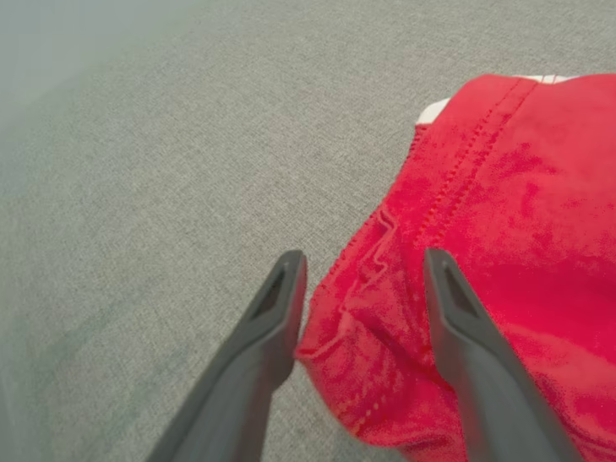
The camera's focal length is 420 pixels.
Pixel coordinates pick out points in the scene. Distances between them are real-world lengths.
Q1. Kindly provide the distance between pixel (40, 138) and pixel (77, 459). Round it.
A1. about 0.30 m

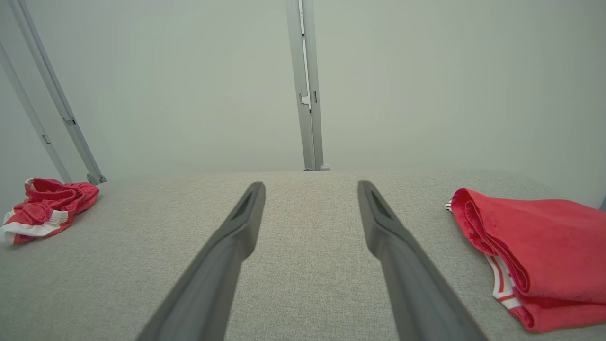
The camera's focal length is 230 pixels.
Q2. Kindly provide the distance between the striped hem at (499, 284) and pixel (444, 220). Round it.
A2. about 0.11 m

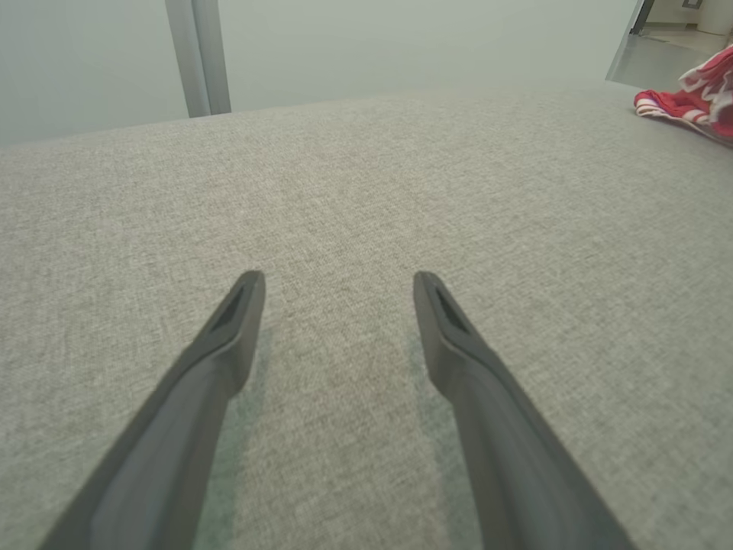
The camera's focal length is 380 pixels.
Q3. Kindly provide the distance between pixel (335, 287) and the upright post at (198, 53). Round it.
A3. about 0.54 m

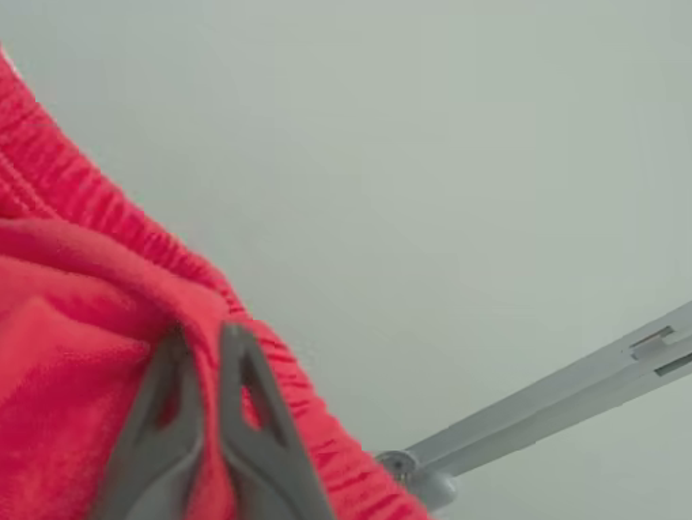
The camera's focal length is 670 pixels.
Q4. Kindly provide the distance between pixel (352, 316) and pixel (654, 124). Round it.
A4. about 0.28 m

